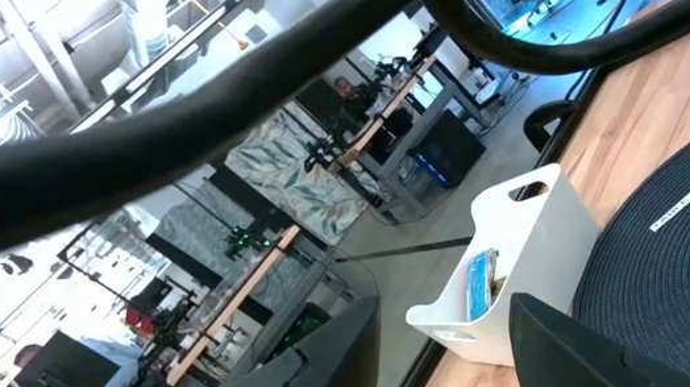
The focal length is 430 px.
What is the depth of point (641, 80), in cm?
59.0
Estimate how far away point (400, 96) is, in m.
3.54
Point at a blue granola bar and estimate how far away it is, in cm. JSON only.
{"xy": [481, 284], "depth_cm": 46.3}
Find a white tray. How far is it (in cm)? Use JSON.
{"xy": [512, 269], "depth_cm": 35.5}
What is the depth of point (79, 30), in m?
3.36
